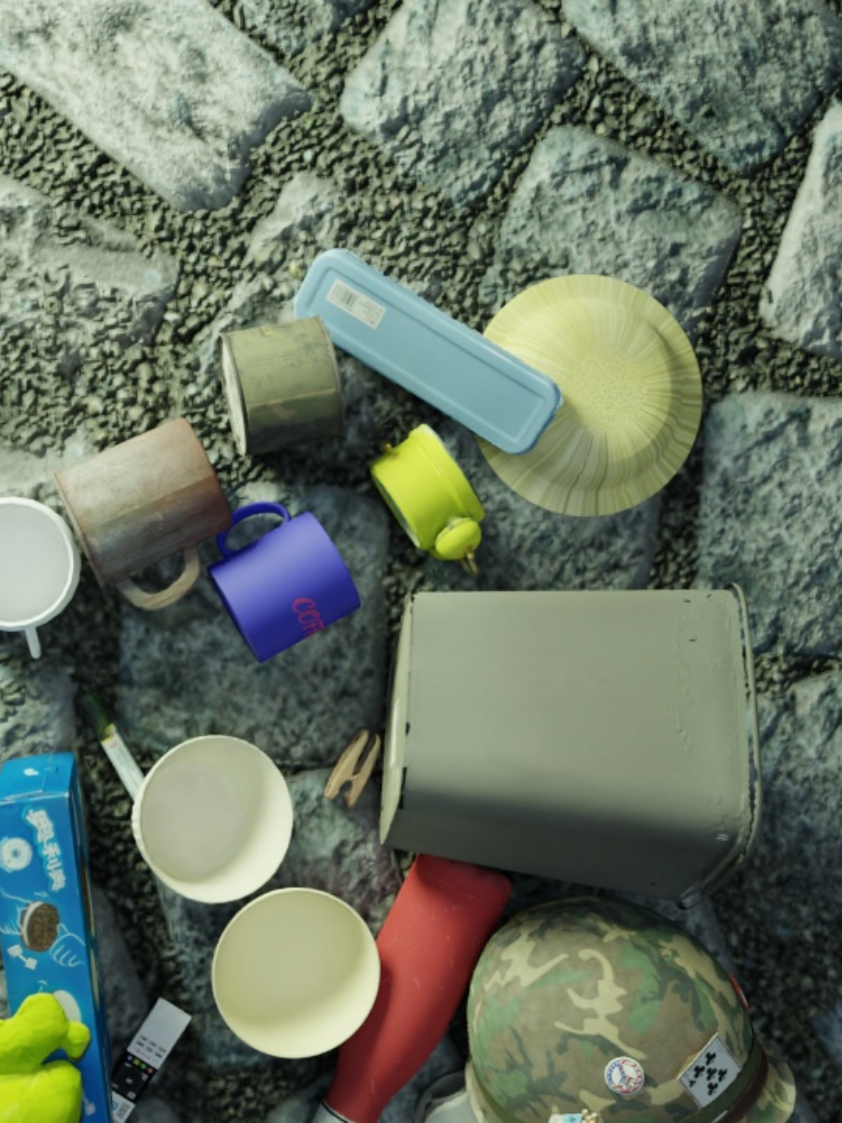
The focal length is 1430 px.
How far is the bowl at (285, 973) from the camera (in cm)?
103.2
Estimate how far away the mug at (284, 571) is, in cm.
103.5
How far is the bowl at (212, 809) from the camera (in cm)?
102.1
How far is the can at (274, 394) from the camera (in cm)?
102.3
